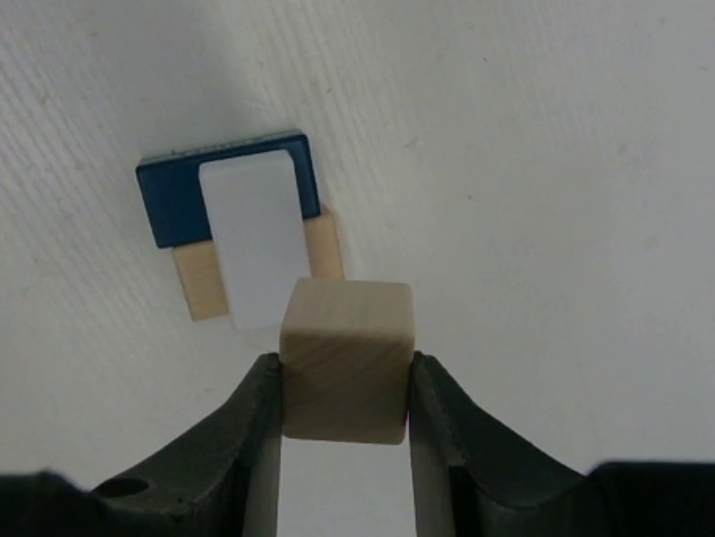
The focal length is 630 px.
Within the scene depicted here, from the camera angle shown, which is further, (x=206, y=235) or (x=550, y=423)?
(x=550, y=423)

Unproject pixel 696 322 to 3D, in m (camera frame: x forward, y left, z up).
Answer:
(0.298, -0.164, -0.026)

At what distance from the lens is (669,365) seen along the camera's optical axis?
11.99 inches

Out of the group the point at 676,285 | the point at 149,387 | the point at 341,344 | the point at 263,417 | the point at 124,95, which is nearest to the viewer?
the point at 263,417

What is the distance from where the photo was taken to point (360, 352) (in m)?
0.130

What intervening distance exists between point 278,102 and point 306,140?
1.8 centimetres

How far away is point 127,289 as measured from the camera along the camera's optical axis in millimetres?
232

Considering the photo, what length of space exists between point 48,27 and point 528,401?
246 mm

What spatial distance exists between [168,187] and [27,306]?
0.072 meters

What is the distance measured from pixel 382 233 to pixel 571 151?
8.3 centimetres

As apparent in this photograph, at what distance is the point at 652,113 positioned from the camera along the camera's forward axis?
251mm

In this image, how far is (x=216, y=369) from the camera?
0.252m

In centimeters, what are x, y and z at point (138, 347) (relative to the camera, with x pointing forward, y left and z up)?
(24.1, 8.5, -3.1)

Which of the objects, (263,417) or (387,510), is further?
(387,510)

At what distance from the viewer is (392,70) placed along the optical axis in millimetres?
223

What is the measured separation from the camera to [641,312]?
0.947 ft

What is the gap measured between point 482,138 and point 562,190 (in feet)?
0.141

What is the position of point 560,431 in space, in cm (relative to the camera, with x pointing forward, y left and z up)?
(30.5, -10.0, -8.1)

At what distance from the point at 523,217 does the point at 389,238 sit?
2.26 inches

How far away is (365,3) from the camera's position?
0.213 m

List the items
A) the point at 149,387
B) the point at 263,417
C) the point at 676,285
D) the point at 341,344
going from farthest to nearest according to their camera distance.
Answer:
the point at 676,285 → the point at 149,387 → the point at 341,344 → the point at 263,417

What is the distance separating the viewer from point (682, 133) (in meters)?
0.258

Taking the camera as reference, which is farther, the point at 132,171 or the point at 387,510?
the point at 387,510
